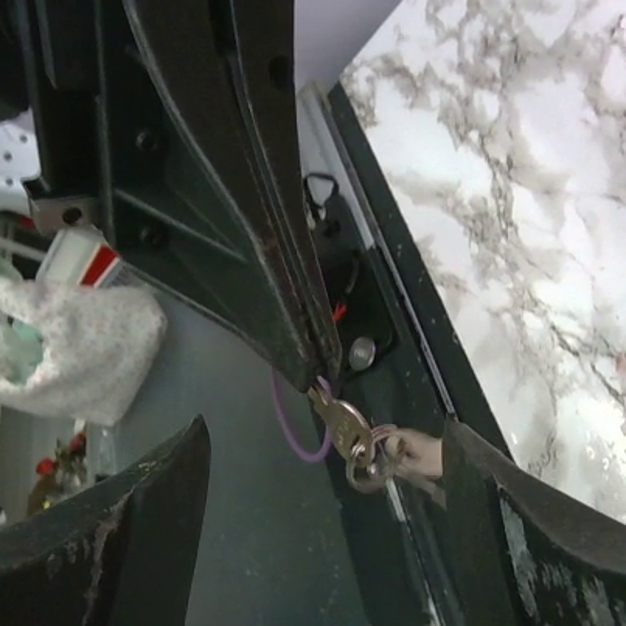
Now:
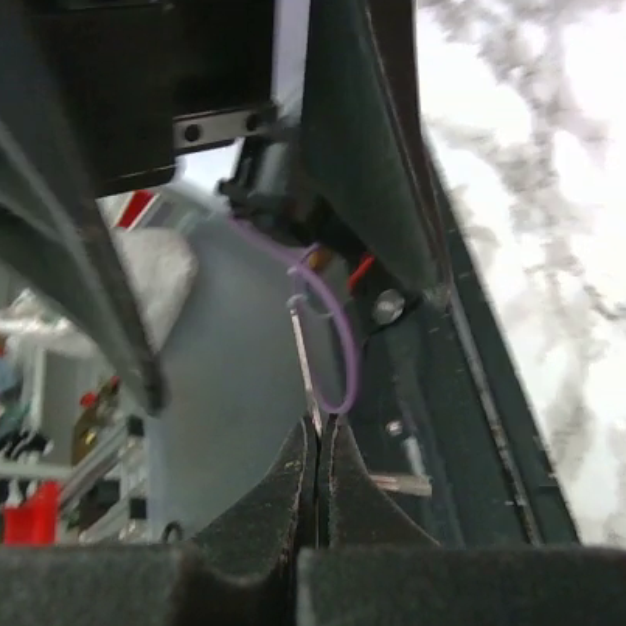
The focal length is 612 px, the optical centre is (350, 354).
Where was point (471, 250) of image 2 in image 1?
[441, 296]
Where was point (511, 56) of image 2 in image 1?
[468, 120]
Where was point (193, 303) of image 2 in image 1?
[163, 359]
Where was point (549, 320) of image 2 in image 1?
[517, 359]
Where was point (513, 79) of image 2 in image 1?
[471, 141]
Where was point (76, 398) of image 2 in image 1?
[32, 465]
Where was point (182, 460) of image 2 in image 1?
hidden
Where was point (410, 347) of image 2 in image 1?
[385, 391]
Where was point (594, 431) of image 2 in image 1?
[566, 460]
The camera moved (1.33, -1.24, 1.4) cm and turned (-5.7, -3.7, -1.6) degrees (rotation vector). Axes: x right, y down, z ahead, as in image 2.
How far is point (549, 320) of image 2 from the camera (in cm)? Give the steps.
Same point in image 1: (517, 359)
Lens distortion: small
With the camera's turn undone = (517, 359) rotated by (5.7, 3.7, 1.6) degrees = (562, 303)
Disparity in y = 303 − 320 = -17 px
Pixels from centre = 303 − 354 = -51 px
Depth = (focal length × move down − pixels from centre × move ahead) / disparity = (612 × (-1.24) − (-51) × 1.4) / (-17) = (-758.88 − (-71.4)) / (-17) = -687.48 / (-17) = 40.4 cm
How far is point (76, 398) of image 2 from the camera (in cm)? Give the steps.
Same point in image 1: (32, 465)
Lens distortion: small
With the camera's turn undone = (32, 465) rotated by (5.7, 3.7, 1.6) degrees = (82, 393)
Disparity in x = 82 − 76 = 6 px, too small to triangulate
Depth ≈ 231.9 cm
